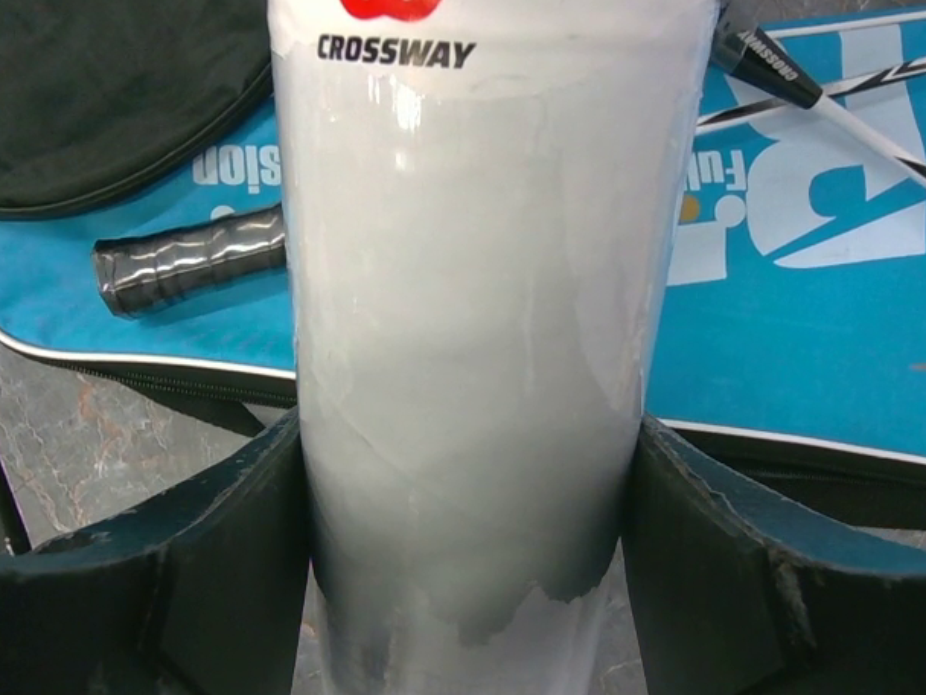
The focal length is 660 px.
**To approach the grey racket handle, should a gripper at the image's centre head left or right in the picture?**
Left

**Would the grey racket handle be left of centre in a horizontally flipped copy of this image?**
No

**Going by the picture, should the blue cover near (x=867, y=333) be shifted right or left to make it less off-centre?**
Left

